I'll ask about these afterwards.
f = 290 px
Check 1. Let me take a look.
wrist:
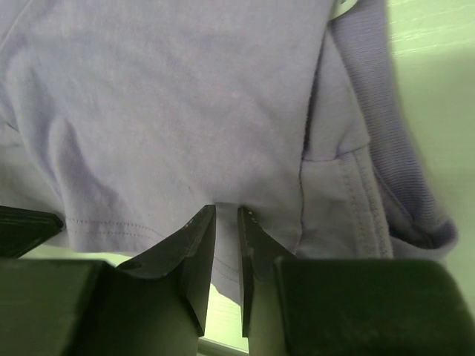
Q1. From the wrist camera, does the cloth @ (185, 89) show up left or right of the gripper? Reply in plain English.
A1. It's left for the cloth @ (185, 89).

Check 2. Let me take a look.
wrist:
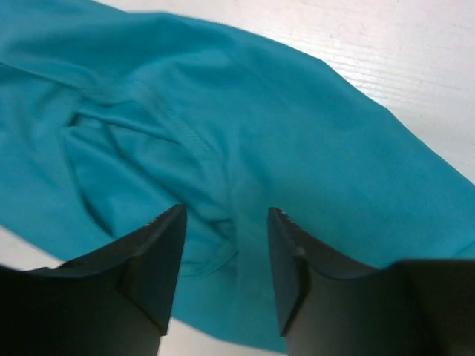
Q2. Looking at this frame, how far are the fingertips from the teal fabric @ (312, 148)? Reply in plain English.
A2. 9.4 cm, roughly.

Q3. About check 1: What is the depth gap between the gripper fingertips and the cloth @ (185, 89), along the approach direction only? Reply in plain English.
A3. It's 3.1 cm.

